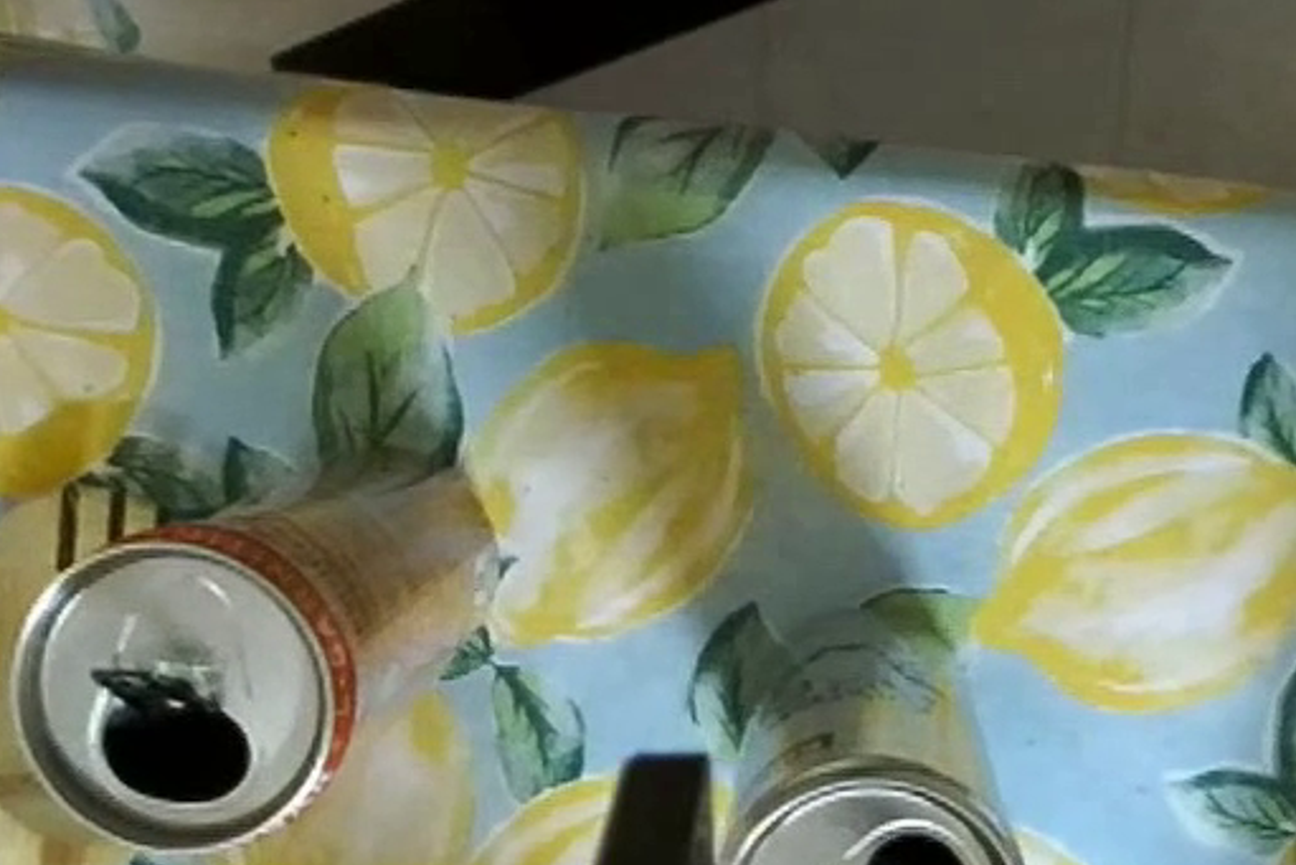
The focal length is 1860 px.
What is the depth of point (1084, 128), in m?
1.207
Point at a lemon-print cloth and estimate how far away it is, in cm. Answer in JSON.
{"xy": [1203, 442], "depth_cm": 46.6}
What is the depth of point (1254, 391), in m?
0.464
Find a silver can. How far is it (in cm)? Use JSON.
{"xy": [234, 632], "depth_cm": 31.5}
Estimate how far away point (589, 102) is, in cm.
118.4
